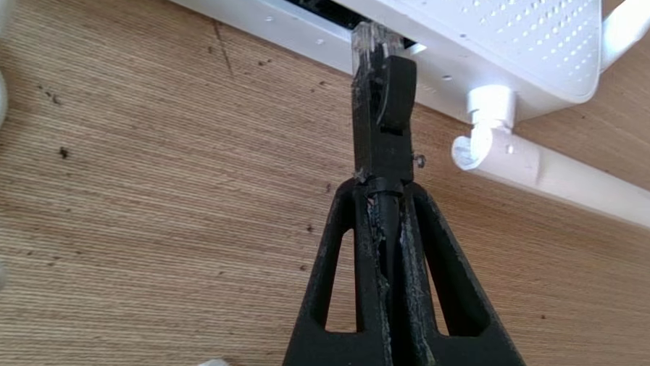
1. I'd like the distance from the camera to the spot at pixel (642, 10).
The depth of the spot at pixel (642, 10) is 160 mm.
2. Which is nearer to us in this shot, the spot at pixel (399, 57) or the spot at pixel (640, 254)?
The spot at pixel (399, 57) and the spot at pixel (640, 254) differ in depth, and the closer of them is the spot at pixel (399, 57).
3. distance from the spot at pixel (495, 1) to the spot at pixel (390, 46)?
In the real scene, the spot at pixel (495, 1) and the spot at pixel (390, 46) are separated by 32 mm, point to point.
